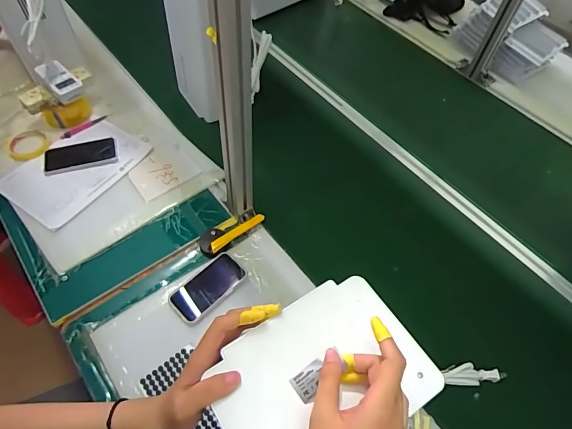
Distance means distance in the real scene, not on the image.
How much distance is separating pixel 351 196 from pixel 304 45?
2.165ft

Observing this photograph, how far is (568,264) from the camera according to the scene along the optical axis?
2.968 ft

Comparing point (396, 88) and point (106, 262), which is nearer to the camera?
point (106, 262)

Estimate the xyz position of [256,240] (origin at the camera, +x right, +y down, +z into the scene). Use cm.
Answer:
(-6.3, 5.6, 83.2)

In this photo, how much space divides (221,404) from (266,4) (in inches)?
51.75

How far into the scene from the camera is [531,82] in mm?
1214

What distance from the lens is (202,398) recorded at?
34.5cm

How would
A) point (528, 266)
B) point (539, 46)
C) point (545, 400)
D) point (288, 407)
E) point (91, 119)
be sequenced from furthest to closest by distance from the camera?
point (539, 46), point (91, 119), point (528, 266), point (545, 400), point (288, 407)

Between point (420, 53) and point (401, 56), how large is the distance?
0.207 feet

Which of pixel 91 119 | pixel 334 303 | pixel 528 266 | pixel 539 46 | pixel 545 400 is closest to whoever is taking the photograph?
pixel 334 303

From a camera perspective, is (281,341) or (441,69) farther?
(441,69)

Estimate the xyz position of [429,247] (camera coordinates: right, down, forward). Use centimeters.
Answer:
(33.8, 7.9, 92.3)

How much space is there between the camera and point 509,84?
119.3 cm

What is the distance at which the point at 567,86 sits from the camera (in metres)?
1.21

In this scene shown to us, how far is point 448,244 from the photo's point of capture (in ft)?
2.99

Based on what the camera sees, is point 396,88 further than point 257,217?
Yes

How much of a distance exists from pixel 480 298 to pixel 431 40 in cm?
90.5

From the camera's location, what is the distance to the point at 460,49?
1.32 m

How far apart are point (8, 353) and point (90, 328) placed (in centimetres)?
108.7

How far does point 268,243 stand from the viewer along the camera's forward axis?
0.83 m

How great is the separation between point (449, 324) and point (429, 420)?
10.61 inches

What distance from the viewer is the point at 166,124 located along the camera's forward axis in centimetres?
103.1

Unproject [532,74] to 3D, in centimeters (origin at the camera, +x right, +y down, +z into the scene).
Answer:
(76.8, -43.7, 122.4)
